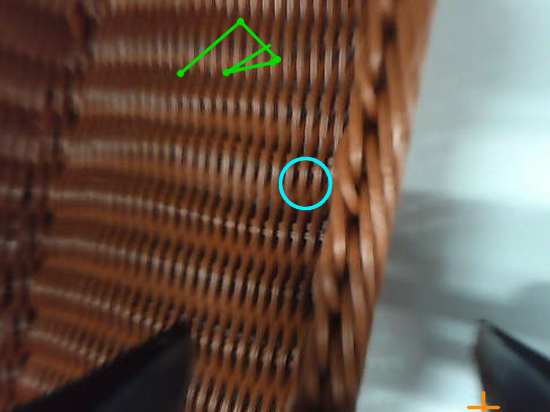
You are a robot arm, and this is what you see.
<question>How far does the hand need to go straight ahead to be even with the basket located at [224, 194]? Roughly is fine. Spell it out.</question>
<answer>nine centimetres</answer>
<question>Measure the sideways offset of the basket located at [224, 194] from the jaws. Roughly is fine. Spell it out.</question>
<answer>four centimetres left</answer>
